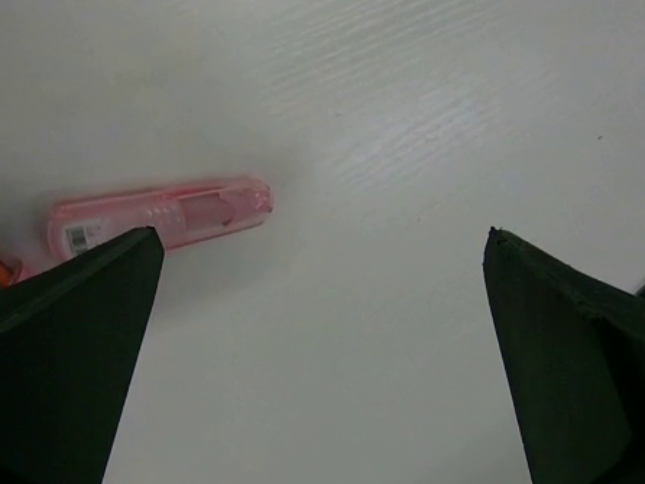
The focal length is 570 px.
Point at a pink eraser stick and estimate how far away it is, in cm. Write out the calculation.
Position in the image: (187, 214)
Endpoints: (49, 234), (272, 203)
Span in the image = √((272 − 49)² + (234 − 203)²) = 225 px
Actual span ≈ 8.4 cm
Distance = focal length × actual span ÷ span in the image = 570 × 8.4 ÷ 225 = 21.3 cm
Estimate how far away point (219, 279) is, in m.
0.246
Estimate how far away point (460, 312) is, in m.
0.304
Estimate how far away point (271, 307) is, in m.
0.260
